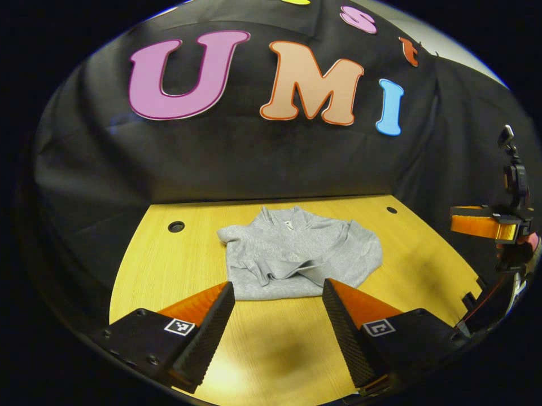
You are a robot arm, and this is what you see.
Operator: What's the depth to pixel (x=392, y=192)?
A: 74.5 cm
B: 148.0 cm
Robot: A
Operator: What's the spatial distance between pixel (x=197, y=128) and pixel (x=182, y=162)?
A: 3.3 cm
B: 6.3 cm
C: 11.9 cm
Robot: C
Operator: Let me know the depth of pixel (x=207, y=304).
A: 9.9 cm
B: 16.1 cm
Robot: A
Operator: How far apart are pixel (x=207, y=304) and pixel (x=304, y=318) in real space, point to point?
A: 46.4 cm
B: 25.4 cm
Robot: B
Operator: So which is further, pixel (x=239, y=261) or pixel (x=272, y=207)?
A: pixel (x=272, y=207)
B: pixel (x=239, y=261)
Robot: A
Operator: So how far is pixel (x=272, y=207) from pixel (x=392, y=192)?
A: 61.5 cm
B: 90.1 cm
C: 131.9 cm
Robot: A
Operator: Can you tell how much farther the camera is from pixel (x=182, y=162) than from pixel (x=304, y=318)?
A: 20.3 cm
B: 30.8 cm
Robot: A
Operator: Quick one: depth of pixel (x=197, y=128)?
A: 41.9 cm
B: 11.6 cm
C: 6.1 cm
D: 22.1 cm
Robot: A
